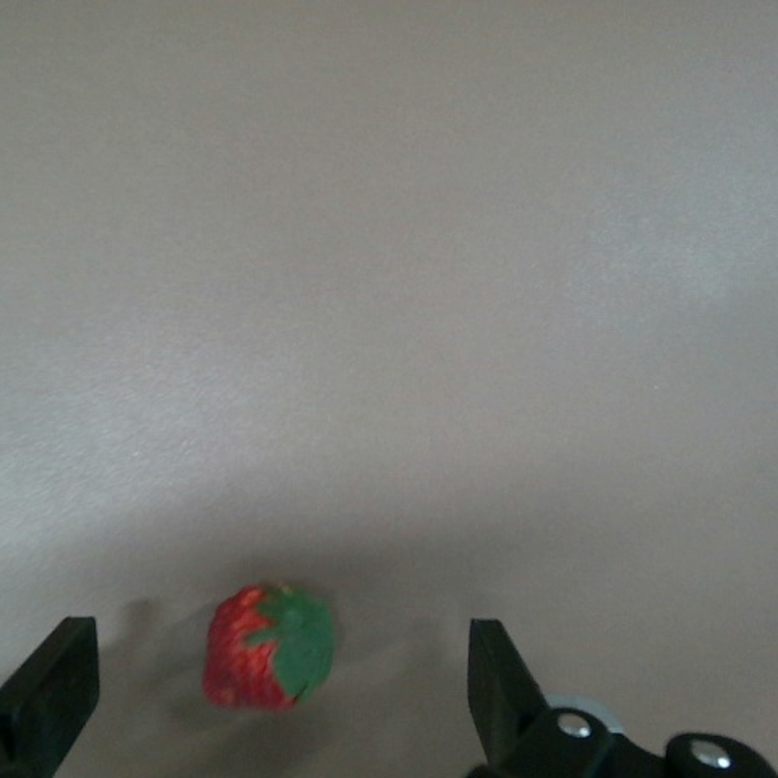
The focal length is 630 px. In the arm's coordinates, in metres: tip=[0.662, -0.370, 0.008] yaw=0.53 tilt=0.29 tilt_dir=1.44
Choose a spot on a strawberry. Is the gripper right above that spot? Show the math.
Strawberry: pixel (269, 647)
Where the gripper would land: (284, 633)
Error right in the picture ~ -0.005 m
Error up in the picture ~ -0.001 m
Picture right, in the arm's axes = (cos(yaw), sin(yaw)) = (cos(0.53), sin(0.53)) = (0.863, 0.506)
Picture up, in the arm's axes = (-sin(yaw), cos(yaw)) = (-0.506, 0.863)
Move = error right * picture right + error up * picture up = -0.005 * (0.863, 0.506) + (-0.001) * (-0.506, 0.863) = (-0.004, -0.003) m
Target = tip + move = (0.662, -0.370) + (-0.004, -0.003) = (0.658, -0.373) m
Length of the move = sqrt((-0.004)**2 + (-0.003)**2) = 0.005 m
Lined up (within 0.02 m)? 0.005 < 0.02, so yes
